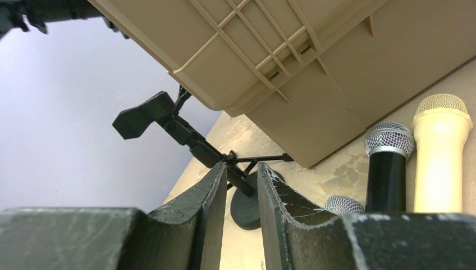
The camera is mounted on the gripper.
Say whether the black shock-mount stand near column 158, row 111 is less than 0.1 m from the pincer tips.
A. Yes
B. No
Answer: B. No
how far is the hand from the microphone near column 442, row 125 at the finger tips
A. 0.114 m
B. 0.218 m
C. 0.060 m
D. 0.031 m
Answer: B. 0.218 m
